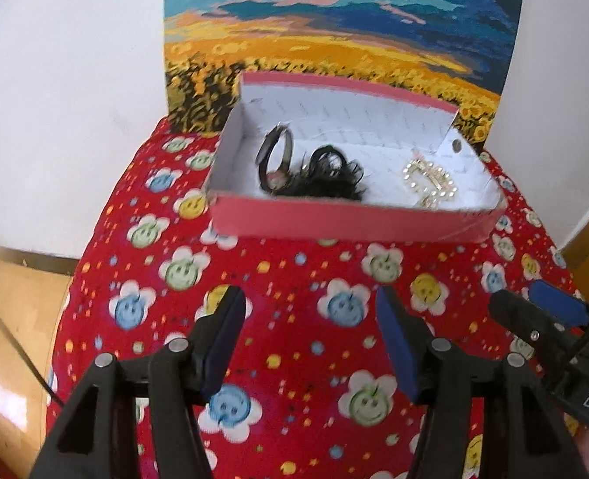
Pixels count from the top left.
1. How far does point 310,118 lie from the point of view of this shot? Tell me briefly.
Along the camera's viewing axis, point 310,118 is 30.1 centimeters out.
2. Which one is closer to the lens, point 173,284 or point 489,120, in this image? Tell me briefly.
Of point 173,284 and point 489,120, the lower depth value goes to point 173,284.
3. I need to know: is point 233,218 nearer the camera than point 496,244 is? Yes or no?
Yes.
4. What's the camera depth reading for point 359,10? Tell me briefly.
Point 359,10 sits 21.9 centimeters from the camera.
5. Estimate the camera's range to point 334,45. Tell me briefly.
Point 334,45 lies at roughly 25.3 centimeters from the camera.
